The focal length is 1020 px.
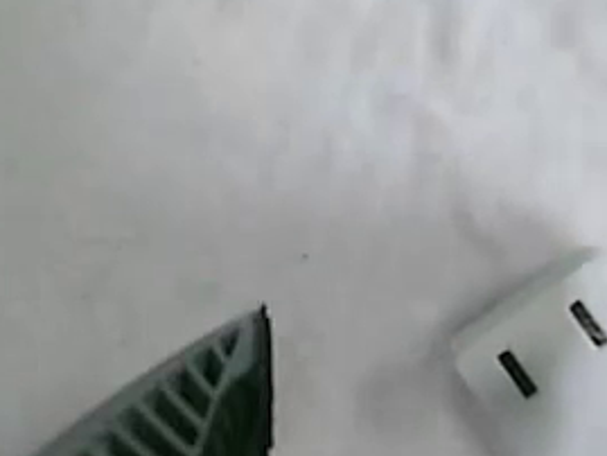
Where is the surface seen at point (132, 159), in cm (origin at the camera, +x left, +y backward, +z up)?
(3.1, -18.2, 1.2)

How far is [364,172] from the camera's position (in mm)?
172

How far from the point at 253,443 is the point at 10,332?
3.01 inches

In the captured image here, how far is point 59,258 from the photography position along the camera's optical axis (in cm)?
18.3

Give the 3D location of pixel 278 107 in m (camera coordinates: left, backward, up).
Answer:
(0.004, -0.177, 0.021)

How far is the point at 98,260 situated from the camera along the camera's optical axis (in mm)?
181

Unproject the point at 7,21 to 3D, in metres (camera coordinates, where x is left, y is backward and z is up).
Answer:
(0.056, -0.191, 0.039)

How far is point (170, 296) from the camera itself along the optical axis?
0.580 feet

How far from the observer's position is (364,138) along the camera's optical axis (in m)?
0.172

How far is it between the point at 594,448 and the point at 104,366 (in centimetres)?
8.2

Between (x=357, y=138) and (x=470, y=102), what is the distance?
0.020 meters

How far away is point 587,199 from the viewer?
163 mm

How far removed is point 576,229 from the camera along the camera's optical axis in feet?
0.533

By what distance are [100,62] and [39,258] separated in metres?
0.037

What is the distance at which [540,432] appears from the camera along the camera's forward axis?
0.506ft

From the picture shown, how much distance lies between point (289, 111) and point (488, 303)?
0.155 feet

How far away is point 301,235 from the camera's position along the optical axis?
0.173 metres
